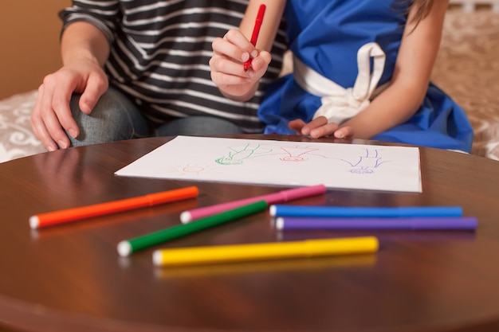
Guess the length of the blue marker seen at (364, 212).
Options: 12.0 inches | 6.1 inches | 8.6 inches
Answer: 6.1 inches
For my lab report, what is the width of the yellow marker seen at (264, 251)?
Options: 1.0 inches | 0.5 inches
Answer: 0.5 inches
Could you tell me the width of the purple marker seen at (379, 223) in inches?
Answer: 0.3 inches
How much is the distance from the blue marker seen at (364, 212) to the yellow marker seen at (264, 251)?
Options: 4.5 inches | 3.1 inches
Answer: 4.5 inches
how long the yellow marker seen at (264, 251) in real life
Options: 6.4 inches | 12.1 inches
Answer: 6.4 inches
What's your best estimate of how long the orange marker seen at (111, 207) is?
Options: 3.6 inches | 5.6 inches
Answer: 5.6 inches
